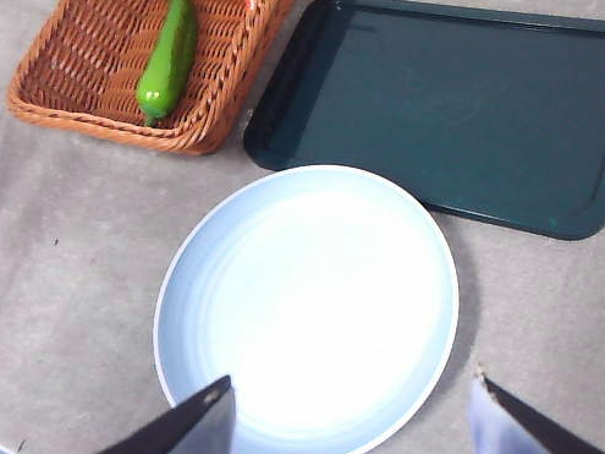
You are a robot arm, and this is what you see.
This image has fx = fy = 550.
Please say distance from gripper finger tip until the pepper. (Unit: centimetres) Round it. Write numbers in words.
Thirty-seven centimetres.
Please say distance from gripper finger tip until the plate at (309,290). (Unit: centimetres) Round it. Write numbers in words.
Twenty-four centimetres.
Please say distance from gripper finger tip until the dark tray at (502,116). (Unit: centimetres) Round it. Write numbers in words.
Thirty centimetres.
